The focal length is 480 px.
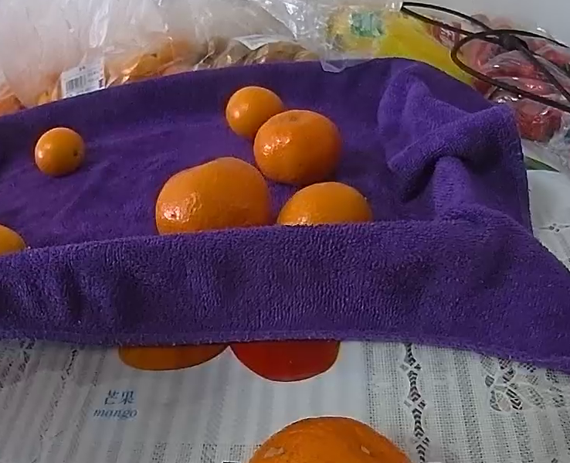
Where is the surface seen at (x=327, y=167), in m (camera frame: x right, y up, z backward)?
(0.020, 0.031, -0.225)

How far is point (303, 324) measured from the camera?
0.15 meters

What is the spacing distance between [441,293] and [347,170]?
11.2 cm

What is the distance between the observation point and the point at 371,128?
0.28 meters

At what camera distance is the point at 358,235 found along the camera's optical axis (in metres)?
0.14

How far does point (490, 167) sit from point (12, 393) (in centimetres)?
20.6

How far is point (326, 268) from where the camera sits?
0.14 metres

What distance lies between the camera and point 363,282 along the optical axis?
5.67 inches

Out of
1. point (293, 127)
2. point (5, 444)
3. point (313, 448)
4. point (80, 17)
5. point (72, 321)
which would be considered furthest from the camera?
point (80, 17)

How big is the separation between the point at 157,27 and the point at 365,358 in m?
0.34

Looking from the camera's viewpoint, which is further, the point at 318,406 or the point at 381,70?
the point at 381,70

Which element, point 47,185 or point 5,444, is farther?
point 47,185

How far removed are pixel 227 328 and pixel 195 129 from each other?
0.19m

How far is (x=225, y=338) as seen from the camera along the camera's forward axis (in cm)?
15.8

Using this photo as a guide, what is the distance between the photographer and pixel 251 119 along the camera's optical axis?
0.892 feet

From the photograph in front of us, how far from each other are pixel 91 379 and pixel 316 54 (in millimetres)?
244

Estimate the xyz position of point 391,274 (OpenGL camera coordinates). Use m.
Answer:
(0.032, -0.012, -0.141)

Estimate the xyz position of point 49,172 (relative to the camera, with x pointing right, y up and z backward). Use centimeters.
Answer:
(-15.1, 4.6, -28.2)

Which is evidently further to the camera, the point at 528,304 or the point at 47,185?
the point at 47,185

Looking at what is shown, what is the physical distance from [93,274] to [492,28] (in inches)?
15.11

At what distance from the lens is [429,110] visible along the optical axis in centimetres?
21.8

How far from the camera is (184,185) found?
0.17m

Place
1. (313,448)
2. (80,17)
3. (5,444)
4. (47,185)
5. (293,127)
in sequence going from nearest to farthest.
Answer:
(313,448), (5,444), (293,127), (47,185), (80,17)
